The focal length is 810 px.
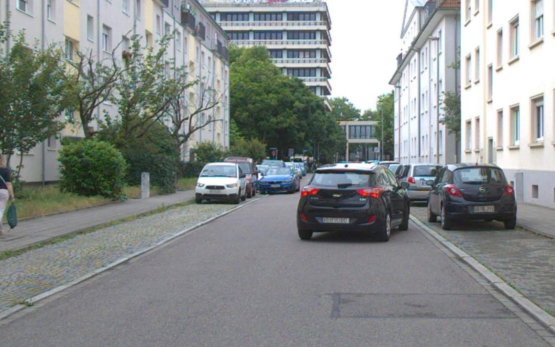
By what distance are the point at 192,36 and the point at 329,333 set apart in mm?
66529

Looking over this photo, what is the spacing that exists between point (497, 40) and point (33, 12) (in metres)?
19.5

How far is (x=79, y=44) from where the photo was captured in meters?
41.2

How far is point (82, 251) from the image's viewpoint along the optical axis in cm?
1512

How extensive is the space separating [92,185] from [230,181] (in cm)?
531

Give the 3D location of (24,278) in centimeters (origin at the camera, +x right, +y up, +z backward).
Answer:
(-355, -141, -1184)

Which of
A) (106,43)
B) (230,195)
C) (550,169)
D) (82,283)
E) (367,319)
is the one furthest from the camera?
(106,43)

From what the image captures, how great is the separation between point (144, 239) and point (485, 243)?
7062 millimetres

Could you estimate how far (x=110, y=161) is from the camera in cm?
2818

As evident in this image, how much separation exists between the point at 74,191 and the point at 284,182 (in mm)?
14783

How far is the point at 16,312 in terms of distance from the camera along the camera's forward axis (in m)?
9.09

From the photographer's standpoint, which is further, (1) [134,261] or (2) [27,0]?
(2) [27,0]

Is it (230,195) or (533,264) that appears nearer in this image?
(533,264)

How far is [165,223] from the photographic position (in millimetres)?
21291

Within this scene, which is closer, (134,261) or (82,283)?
(82,283)

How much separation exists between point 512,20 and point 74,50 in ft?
72.8

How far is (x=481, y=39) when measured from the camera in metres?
35.8

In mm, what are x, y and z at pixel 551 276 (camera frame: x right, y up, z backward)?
(3655, -1318, -10515)

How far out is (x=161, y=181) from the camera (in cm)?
3625

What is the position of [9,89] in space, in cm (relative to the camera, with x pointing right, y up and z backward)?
(-775, 235, -2432)

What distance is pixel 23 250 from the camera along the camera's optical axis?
49.6 feet

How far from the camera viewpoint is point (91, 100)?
1442 inches

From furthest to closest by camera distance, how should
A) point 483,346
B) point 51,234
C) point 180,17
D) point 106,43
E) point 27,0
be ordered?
point 180,17 > point 106,43 > point 27,0 > point 51,234 > point 483,346
